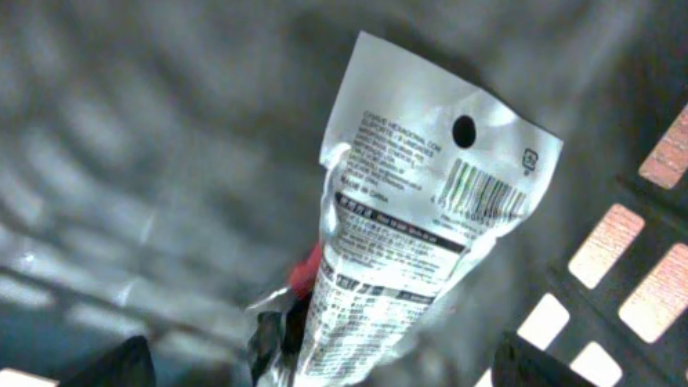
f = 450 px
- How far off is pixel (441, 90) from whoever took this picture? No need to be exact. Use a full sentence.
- In camera coordinates, pixel (441, 90) has a depth of 14 cm.
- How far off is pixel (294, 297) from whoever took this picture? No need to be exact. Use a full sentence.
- In camera coordinates, pixel (294, 297) has a depth of 16 cm.
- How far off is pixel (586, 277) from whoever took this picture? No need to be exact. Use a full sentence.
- In camera coordinates, pixel (586, 277) has a depth of 14 cm.
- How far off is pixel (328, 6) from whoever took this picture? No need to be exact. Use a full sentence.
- In camera coordinates, pixel (328, 6) has a depth of 13 cm.
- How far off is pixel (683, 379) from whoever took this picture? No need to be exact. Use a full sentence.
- In camera coordinates, pixel (683, 379) has a depth of 11 cm.
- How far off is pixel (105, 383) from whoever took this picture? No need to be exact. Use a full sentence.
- In camera coordinates, pixel (105, 383) has a depth of 7 cm.
